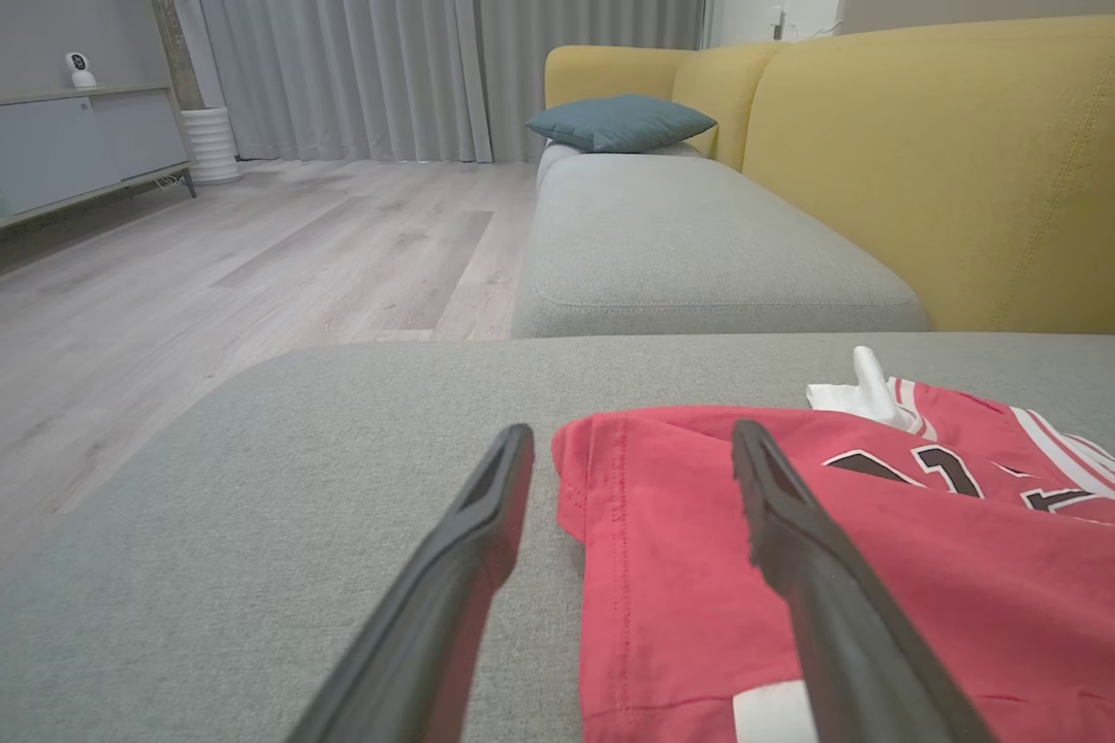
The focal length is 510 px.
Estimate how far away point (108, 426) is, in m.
0.894
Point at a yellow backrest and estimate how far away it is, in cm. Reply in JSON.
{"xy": [1026, 153], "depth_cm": 56.9}
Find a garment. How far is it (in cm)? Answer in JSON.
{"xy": [1100, 617], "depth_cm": 18.0}
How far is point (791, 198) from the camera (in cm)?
118.6
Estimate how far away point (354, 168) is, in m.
3.081
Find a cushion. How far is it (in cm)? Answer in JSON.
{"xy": [627, 122], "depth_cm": 156.2}
